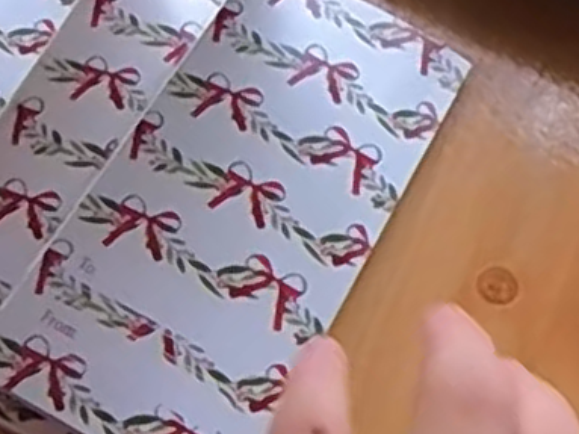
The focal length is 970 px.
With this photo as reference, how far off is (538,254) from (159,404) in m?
0.130

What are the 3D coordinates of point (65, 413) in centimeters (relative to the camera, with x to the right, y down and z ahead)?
(-6.1, 5.4, 26.0)

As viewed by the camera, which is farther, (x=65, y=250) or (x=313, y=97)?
(x=313, y=97)

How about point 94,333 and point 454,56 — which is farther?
point 454,56

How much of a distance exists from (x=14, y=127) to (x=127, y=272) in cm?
6.6

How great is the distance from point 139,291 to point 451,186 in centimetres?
10.7

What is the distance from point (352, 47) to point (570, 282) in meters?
0.103

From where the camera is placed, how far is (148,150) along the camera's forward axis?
11.80 inches

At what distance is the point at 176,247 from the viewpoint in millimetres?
285

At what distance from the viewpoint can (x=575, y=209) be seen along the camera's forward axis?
1.049 feet

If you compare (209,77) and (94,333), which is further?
(209,77)

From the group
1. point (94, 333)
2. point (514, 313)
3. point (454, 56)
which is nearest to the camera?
point (94, 333)

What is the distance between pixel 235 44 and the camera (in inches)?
12.63

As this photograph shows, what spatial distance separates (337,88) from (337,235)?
5.1 centimetres

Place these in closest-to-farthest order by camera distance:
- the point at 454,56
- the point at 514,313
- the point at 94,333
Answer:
the point at 94,333, the point at 514,313, the point at 454,56

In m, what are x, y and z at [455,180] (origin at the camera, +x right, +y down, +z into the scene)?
(0.053, -0.012, 0.317)

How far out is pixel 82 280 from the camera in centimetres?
27.8

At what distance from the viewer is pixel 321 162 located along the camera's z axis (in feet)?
1.005

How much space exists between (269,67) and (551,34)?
0.360 feet

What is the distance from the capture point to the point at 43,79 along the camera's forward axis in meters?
0.315

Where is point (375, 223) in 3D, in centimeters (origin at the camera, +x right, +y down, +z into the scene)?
(2.6, 0.2, 30.3)

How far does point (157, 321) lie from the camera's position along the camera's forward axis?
0.901ft

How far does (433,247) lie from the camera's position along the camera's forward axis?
30.6 centimetres
